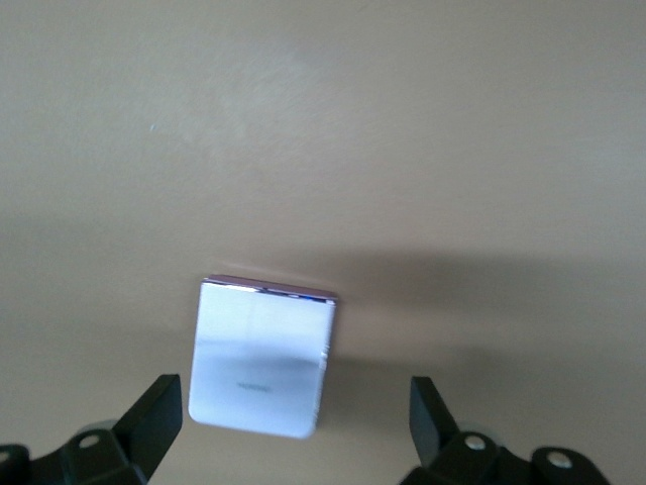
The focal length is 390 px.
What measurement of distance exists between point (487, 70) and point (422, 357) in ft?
0.54

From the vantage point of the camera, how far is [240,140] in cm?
21.9

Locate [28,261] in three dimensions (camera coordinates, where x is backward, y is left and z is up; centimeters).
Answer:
(-23.5, 18.0, -1.0)

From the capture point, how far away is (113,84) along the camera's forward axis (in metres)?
0.22

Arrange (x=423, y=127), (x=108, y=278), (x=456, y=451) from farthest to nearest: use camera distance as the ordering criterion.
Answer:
(x=108, y=278), (x=423, y=127), (x=456, y=451)

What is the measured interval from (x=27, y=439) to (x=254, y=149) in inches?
9.30

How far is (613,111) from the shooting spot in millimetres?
205

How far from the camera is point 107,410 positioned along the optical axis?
0.802 ft

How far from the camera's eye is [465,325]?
0.23 m

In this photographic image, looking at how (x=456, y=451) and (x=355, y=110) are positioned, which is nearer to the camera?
(x=456, y=451)

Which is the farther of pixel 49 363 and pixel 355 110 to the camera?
pixel 49 363

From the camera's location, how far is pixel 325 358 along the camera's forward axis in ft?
0.71

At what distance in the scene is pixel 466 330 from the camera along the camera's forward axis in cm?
22.5

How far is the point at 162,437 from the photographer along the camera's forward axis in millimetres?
132

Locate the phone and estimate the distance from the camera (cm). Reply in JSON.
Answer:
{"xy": [262, 364], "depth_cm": 21.7}

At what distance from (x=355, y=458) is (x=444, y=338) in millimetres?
93

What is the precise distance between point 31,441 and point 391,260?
256 millimetres

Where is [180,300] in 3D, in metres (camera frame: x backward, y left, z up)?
(-0.232, 0.087, -0.034)
